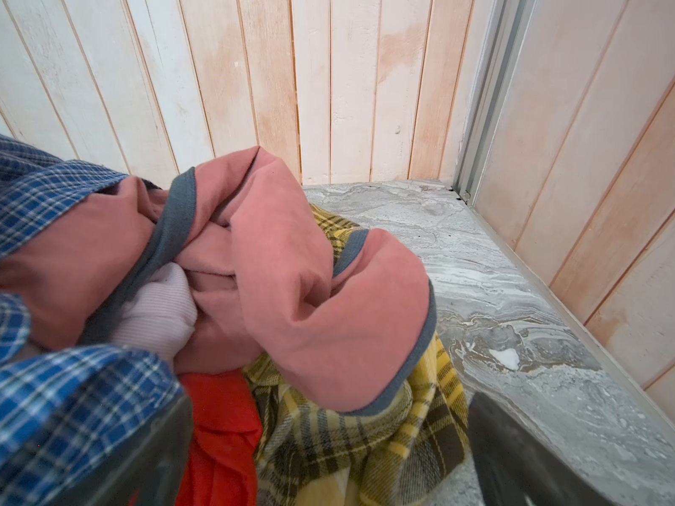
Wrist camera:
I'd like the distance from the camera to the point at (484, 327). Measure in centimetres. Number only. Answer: 24.2
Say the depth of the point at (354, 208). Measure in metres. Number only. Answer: 0.399
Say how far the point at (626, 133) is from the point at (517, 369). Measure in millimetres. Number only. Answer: 217
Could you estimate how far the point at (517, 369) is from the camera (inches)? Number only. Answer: 8.4
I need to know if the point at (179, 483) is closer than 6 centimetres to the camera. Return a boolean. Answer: false
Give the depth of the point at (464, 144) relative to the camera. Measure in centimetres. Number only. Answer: 43.7
